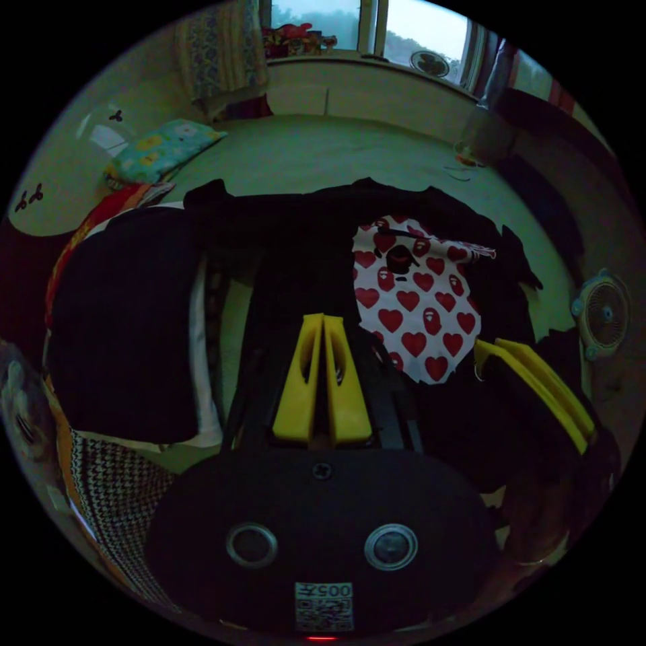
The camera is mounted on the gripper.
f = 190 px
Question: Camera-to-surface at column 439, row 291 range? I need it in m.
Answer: 0.359

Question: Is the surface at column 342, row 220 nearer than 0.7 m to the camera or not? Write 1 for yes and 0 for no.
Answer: 1

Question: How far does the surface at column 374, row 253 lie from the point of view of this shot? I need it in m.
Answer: 0.388

